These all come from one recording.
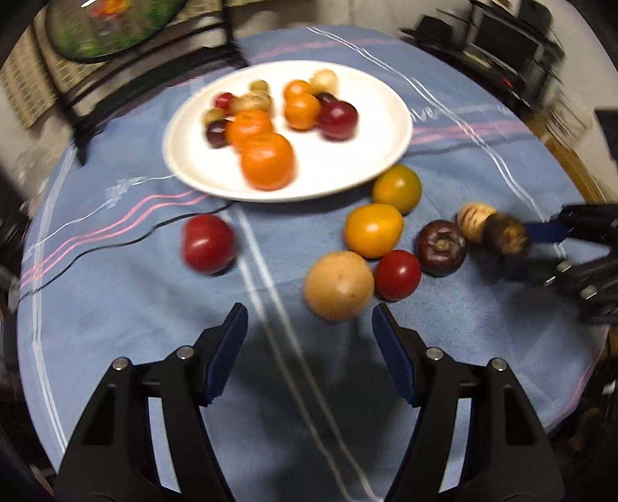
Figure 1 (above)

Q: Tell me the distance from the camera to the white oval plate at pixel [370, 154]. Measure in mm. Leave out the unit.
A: 204
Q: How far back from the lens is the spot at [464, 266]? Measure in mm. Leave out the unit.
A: 161
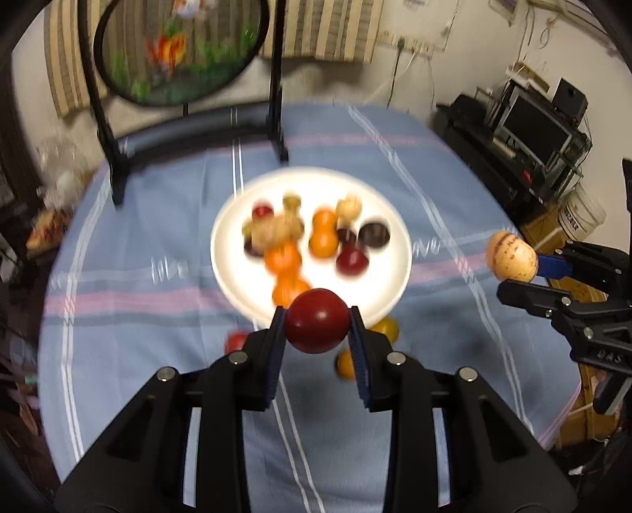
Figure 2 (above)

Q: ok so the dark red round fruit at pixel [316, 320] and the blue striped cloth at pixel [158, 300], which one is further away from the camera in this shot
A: blue striped cloth
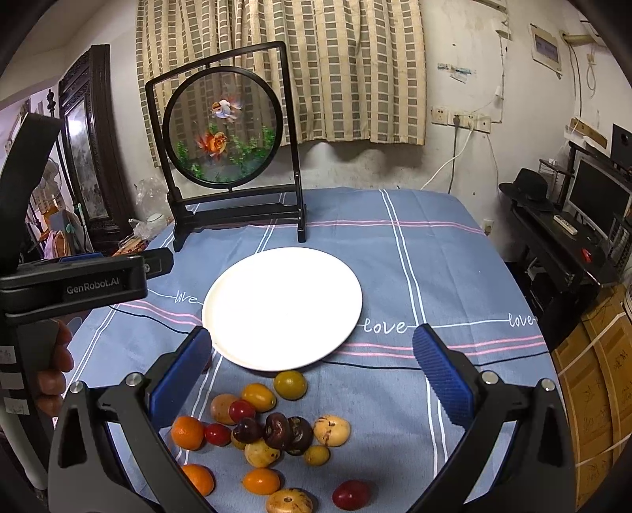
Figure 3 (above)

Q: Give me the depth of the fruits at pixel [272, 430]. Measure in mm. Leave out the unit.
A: 195
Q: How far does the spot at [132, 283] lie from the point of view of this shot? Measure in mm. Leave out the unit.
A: 86
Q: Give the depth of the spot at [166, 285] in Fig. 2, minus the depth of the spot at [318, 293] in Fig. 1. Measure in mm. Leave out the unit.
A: 131
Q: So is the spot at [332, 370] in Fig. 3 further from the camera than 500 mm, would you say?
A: No
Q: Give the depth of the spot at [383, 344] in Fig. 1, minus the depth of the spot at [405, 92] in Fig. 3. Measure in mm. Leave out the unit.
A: -686
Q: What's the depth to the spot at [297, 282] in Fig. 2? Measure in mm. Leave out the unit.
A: 248
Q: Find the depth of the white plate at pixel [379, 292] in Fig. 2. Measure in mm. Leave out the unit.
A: 283
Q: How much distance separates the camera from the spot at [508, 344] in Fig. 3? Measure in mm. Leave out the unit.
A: 263
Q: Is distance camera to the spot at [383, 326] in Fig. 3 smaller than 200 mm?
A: No
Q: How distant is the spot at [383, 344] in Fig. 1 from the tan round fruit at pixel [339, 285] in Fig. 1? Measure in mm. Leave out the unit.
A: 45
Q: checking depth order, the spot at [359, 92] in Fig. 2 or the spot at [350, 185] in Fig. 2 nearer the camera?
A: spot at [350, 185] in Fig. 2
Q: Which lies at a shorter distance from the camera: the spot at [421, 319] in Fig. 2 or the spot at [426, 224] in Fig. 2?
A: spot at [421, 319] in Fig. 2
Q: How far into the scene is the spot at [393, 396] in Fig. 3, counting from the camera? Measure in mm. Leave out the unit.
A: 254
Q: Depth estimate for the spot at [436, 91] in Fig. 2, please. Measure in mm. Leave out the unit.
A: 1023
